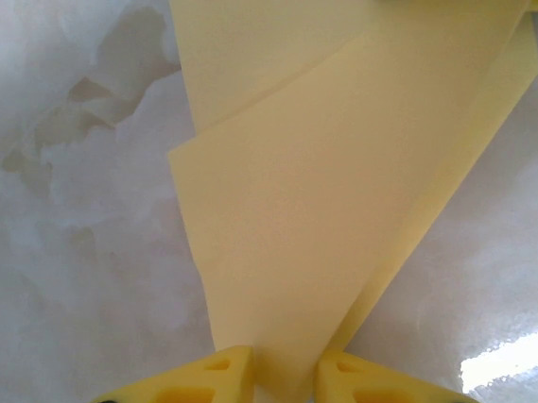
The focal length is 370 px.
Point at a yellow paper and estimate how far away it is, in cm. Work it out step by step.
Position in the image: (297, 189)
Edge pixels: (223, 122), (401, 233)
Span in pixels = sqrt((401 - 223)^2 + (233 - 122)^2) = 210 px
True span ≈ 5.9 cm
Distance = focal length * true span / span in pixels = 370 * 5.9 / 210 = 10.4 cm
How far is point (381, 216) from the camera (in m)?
0.099
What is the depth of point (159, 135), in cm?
11.4
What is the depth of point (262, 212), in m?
0.107
